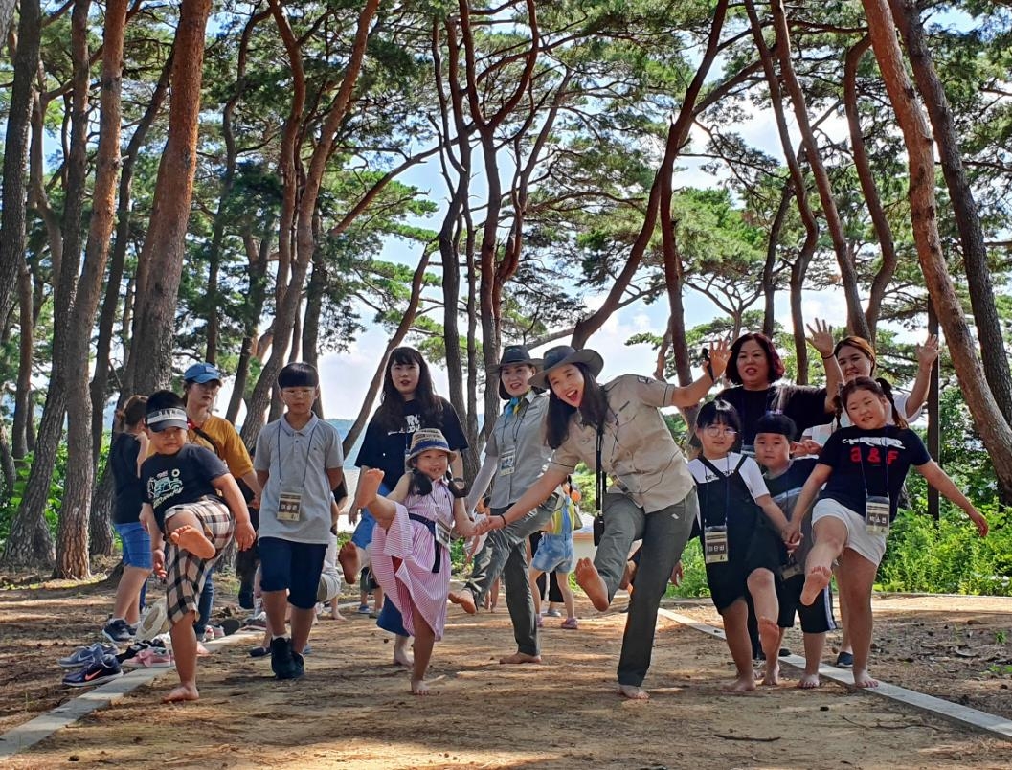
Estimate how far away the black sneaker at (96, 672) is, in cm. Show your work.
Opposite edges: (64, 686), (117, 658)
Physical span across the line of sight: about 30.3 cm
Span in the image = sqrt((117 - 64)^2 + (686 - 658)^2) = 60 px
Focal length: about 1270 px
Distance from the camera = focal length * physical span / span in the image = 1270 * 30.3 / 60 = 641.4 cm
